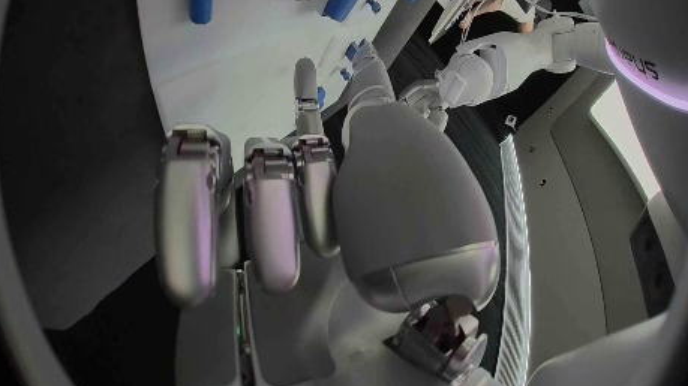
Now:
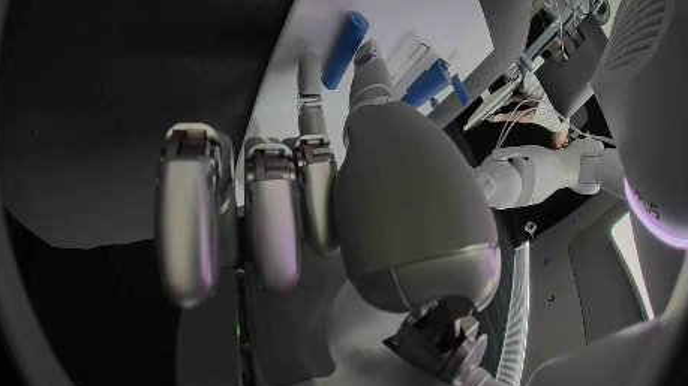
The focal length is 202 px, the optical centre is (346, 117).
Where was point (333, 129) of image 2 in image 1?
[260, 67]
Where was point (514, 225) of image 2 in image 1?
[494, 120]
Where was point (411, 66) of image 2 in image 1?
out of view
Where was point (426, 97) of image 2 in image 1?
out of view
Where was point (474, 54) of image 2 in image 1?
out of view
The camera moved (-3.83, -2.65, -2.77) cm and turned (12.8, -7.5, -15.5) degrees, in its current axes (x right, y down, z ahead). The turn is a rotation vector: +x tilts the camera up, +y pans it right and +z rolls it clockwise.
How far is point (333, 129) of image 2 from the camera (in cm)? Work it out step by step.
Match in image 1: (260, 67)
Lens distortion: too large to triangulate
Depth by eye ≈ 23.7 cm
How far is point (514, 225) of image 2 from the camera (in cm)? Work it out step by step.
Match in image 1: (494, 120)
Lens distortion: too large to triangulate
Depth by eye ≈ 211.2 cm
